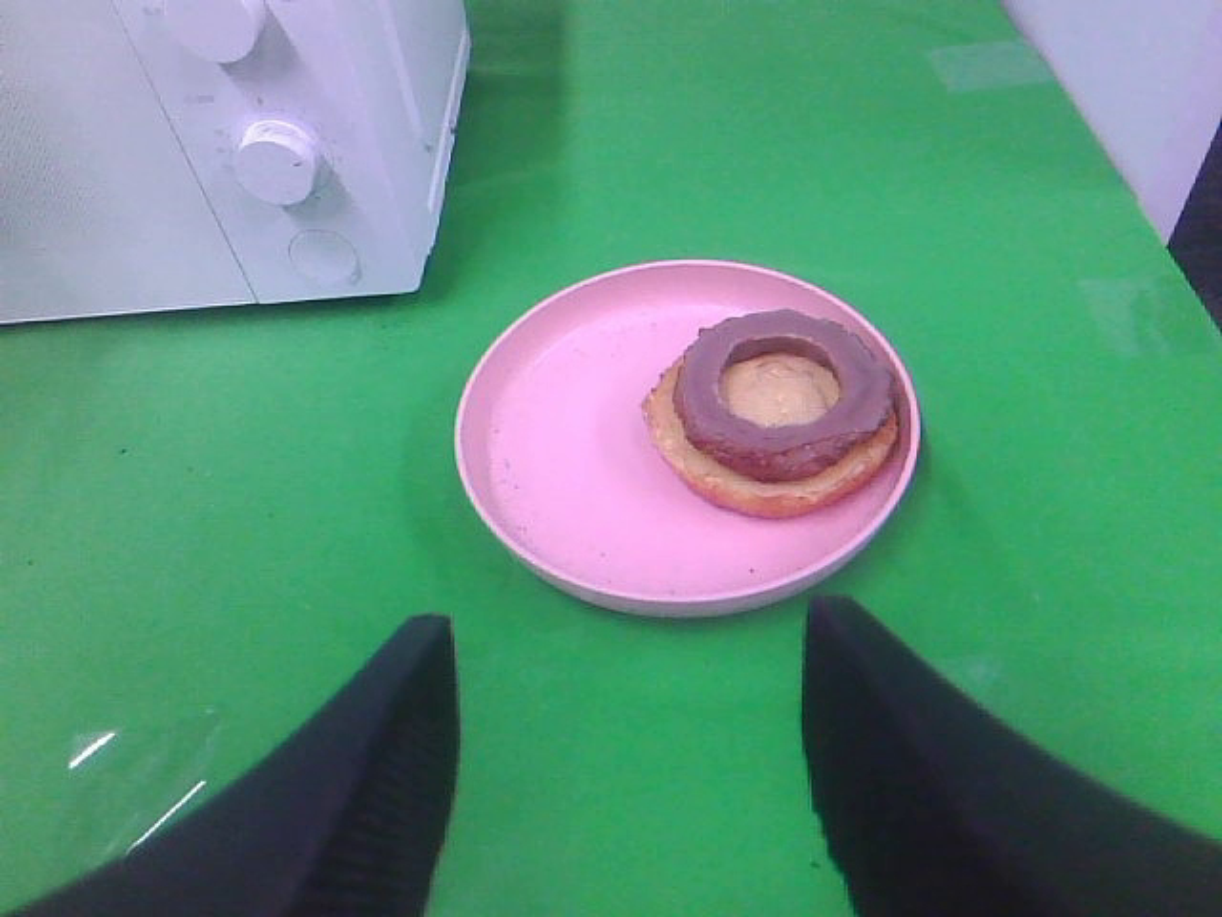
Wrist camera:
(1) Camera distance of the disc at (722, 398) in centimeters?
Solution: 43.7
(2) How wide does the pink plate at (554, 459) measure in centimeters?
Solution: 21.1
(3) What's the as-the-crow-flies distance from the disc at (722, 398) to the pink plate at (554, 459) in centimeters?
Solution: 8.7
